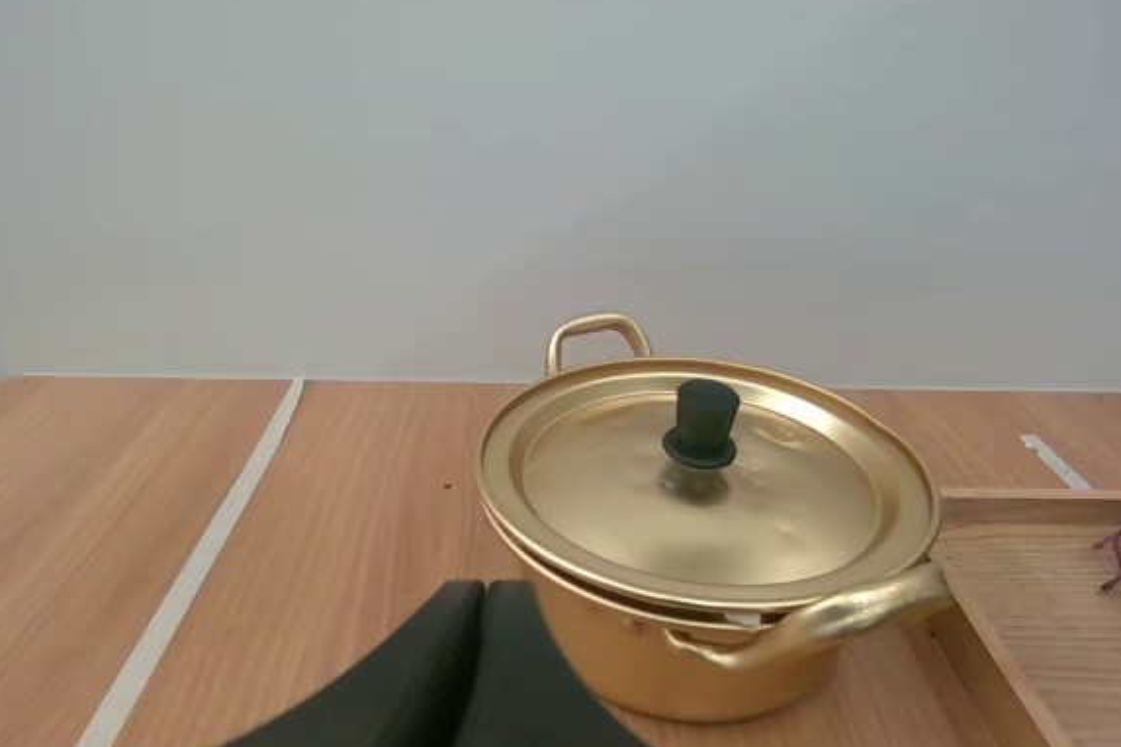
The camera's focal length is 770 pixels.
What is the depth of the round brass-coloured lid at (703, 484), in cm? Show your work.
Real size ≈ 16.6 cm
Edge pixels: (479, 475), (938, 495)
Size in the image = sqrt((938 - 479)^2 + (495 - 475)^2) = 459 px
Distance = focal length * real size / size in the image = 770 * 16.6 / 459 = 27.8 cm
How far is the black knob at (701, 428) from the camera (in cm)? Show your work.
Real size ≈ 3.2 cm
Edge pixels: (698, 468), (705, 380)
Size in the image = sqrt((705 - 698)^2 + (468 - 380)^2) = 88 px
Distance = focal length * real size / size in the image = 770 * 3.2 / 88 = 28.0 cm
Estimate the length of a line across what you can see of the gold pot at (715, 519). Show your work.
Real size ≈ 18.7 cm
Edge pixels: (591, 318), (821, 679)
Size in the image = sqrt((821 - 591)^2 + (679 - 318)^2) = 428 px
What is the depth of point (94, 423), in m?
0.442
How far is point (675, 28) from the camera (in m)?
0.395
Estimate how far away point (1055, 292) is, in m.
0.476
